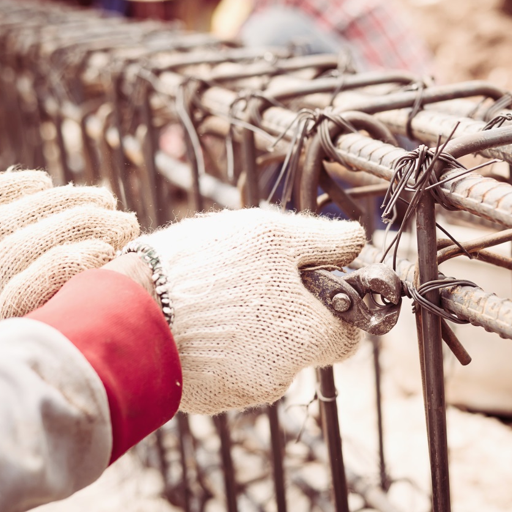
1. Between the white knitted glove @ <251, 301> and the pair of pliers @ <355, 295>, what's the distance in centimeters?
5.2
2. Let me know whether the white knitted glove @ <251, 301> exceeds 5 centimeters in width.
Yes.
